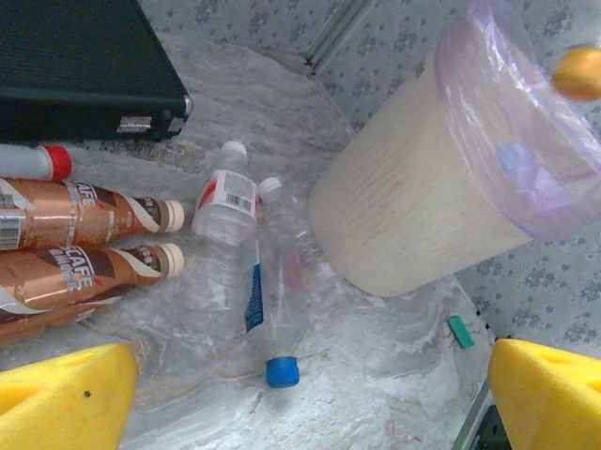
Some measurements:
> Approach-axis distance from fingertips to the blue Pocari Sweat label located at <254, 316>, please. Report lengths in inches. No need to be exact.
8
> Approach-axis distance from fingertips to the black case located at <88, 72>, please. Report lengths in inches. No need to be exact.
12
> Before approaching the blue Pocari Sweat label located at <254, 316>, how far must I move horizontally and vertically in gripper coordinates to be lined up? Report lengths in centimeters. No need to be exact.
5 left / 16 down
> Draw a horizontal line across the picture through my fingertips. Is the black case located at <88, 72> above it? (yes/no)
yes
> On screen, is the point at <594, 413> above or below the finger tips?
below
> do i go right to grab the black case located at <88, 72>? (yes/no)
no
